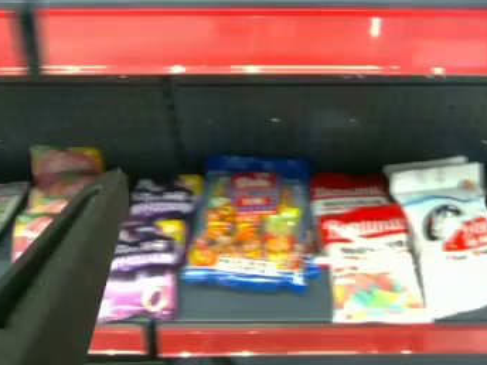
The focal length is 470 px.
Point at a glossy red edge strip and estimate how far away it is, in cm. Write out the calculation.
Location: (230, 40)
Edges: (382, 74), (383, 10)
Size in pixels = √((383 − 382)² + (74 − 10)²) = 64 px
Physical size ≈ 4.0 cm
Distance from the camera = focal length × physical size / size in pixels = 470 × 4.0 / 64 = 29.4 cm
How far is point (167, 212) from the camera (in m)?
0.702
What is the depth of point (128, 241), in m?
0.669
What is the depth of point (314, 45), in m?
0.296
